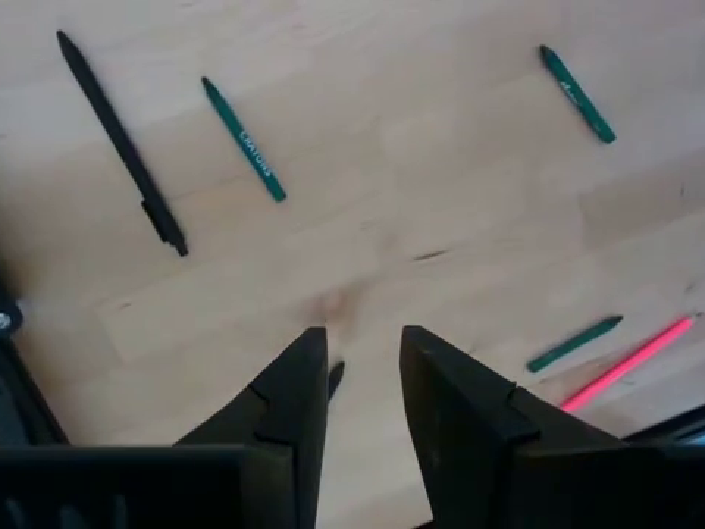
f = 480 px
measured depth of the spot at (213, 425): 62 mm
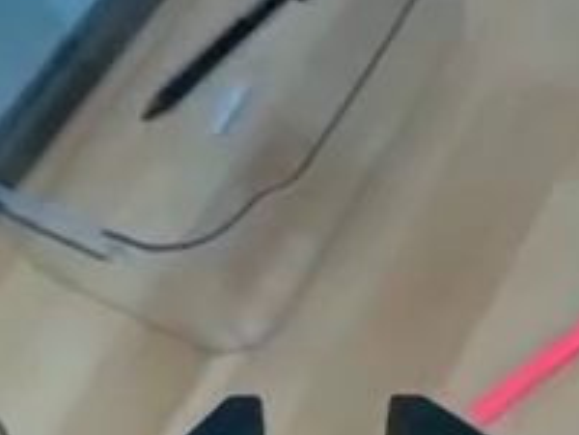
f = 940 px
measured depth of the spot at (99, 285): 443 mm
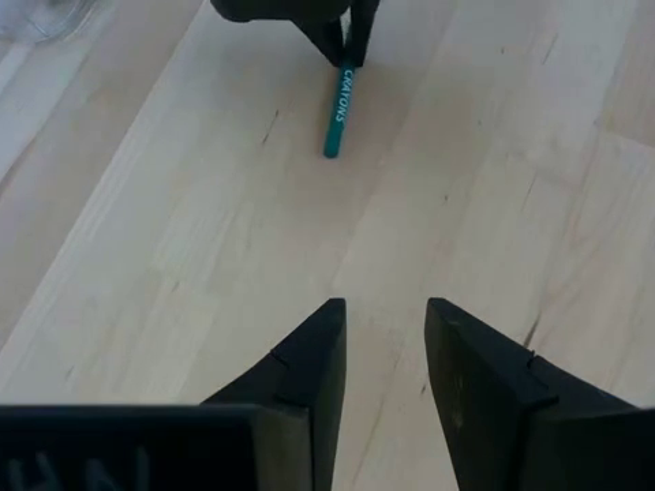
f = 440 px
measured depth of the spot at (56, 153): 255 mm
